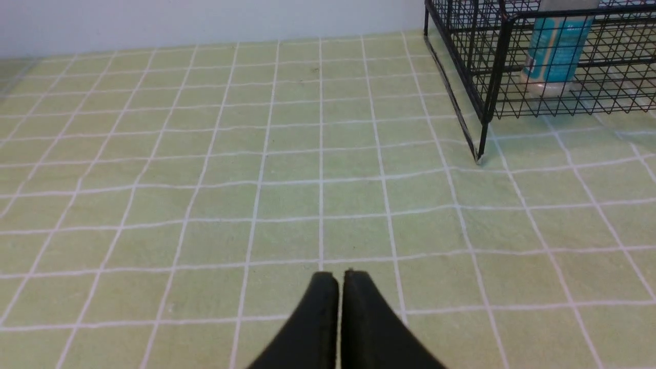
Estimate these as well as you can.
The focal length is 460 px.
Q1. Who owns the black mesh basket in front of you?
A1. Can't tell from the photo.

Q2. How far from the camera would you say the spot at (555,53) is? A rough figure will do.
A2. 0.38 metres

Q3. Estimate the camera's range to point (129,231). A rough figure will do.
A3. 0.33 metres

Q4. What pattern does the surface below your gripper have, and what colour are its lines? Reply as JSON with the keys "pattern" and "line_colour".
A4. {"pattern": "grid", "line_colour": "white"}

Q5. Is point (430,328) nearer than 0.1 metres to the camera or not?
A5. No

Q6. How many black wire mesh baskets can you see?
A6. There is one black wire mesh basket.

